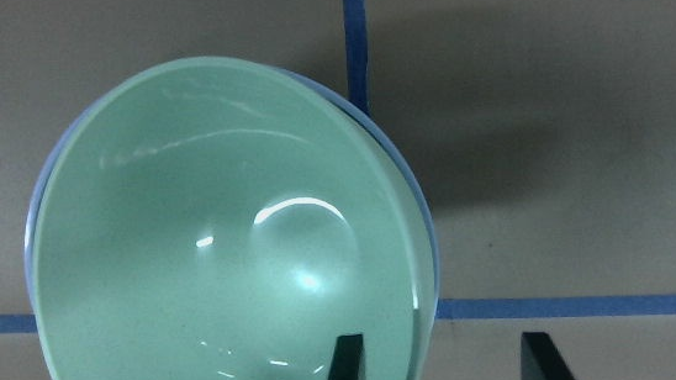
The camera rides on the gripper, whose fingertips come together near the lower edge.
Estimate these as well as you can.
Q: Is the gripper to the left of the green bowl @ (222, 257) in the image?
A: no
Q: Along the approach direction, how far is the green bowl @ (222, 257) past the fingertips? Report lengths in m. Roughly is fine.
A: Something like 0.10 m.
